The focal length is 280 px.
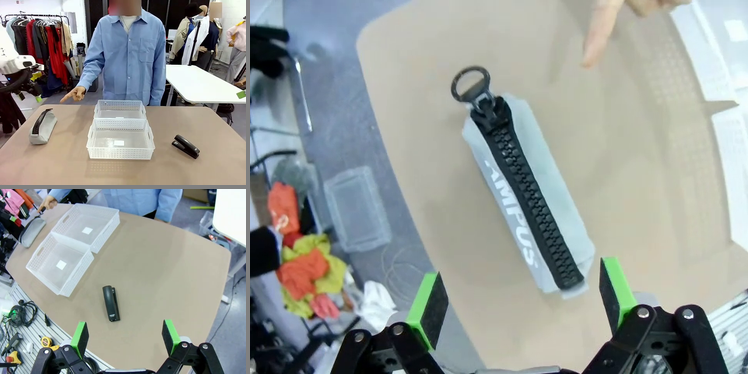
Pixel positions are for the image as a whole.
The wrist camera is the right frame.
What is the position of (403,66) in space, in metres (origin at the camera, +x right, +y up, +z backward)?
(-0.124, 0.158, -0.320)

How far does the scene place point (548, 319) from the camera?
1.191 ft

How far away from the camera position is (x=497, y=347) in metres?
0.376

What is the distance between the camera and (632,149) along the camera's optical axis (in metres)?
0.321

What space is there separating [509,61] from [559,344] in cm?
39.1

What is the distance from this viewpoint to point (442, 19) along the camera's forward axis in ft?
1.012

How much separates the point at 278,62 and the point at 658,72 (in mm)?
1704

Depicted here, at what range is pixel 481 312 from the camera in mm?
366

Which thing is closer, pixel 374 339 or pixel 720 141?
pixel 374 339

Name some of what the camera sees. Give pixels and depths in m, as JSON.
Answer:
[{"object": "basket wall", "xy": [712, 76], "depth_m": 0.261}]

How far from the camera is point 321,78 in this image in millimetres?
1232

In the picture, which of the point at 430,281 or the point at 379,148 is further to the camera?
the point at 379,148

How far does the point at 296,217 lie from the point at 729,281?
1577mm

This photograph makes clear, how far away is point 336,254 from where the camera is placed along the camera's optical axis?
130.4cm

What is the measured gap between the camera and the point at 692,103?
305mm

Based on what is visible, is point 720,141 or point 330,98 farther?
point 330,98

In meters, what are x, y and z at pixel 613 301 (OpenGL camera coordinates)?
(0.047, -0.046, -0.105)

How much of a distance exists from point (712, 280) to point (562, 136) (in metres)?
0.333
